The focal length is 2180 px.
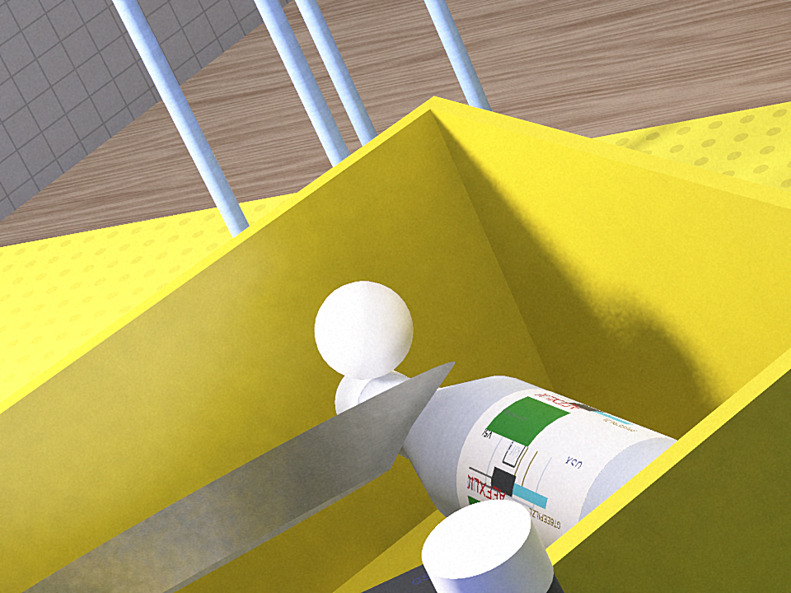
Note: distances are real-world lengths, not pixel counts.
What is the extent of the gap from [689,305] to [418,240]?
14.3 centimetres

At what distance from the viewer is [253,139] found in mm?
3443

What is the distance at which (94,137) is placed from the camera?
12.009 ft

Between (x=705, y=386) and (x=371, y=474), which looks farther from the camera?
(x=705, y=386)

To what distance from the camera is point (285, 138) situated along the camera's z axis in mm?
3398

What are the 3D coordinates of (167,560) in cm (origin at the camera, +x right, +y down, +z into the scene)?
(-7.6, 8.8, 72.4)

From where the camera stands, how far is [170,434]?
0.902 meters

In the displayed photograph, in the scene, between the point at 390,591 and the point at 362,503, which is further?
the point at 362,503

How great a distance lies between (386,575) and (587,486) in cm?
24.4

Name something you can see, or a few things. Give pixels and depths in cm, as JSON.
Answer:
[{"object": "ball", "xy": [363, 330], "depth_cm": 86.4}]

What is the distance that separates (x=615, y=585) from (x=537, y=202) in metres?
0.281

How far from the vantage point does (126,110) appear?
12.118 feet

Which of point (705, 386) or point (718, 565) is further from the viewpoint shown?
point (705, 386)

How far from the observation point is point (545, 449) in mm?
761

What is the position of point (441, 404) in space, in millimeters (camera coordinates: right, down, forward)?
(17, 41, 821)

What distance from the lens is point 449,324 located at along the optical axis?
96.8 centimetres

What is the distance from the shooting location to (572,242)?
904mm

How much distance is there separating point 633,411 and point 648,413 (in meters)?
0.012
